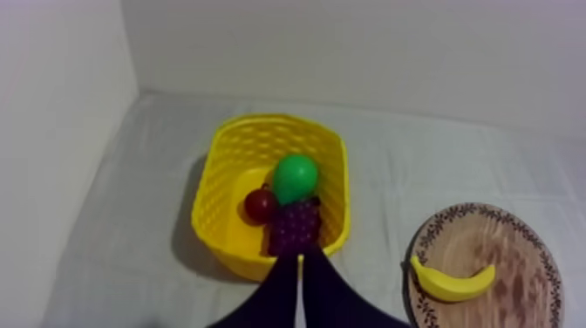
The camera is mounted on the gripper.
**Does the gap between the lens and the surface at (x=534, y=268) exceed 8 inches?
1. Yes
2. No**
1

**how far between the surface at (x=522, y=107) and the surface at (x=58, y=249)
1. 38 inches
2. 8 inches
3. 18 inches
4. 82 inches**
1

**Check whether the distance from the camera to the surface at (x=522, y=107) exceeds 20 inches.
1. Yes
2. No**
1

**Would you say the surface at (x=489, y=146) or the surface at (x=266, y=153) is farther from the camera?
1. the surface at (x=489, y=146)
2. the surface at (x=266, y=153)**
1

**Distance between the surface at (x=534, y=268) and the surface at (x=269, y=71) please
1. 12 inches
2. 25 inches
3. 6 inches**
2

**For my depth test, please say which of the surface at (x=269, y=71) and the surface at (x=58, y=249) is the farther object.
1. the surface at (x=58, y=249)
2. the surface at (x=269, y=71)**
2

